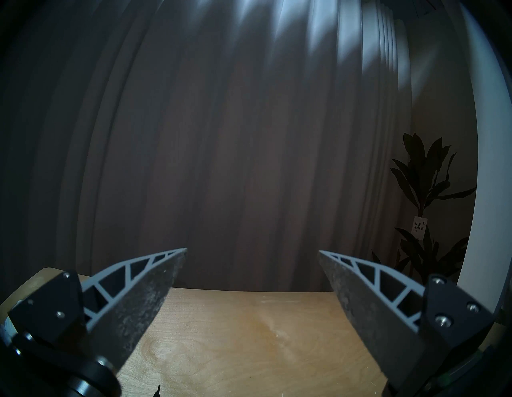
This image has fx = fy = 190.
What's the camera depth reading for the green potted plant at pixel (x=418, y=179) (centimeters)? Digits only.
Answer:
100.7
